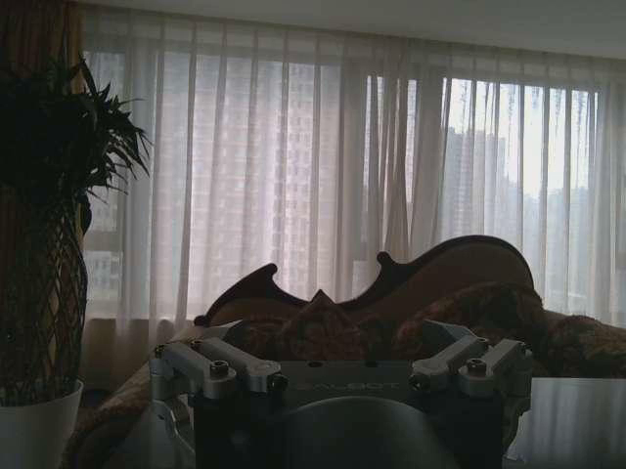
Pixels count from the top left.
depth at the point at 411,49 (metres)	2.5
range to the point at 368,179 (metres)	2.5
nearest pick (the point at 589,397, the point at 618,190)	point at 589,397
